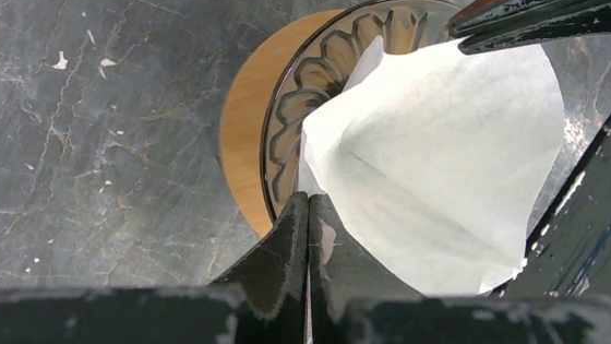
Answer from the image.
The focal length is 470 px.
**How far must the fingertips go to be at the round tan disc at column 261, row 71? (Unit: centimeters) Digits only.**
7.7

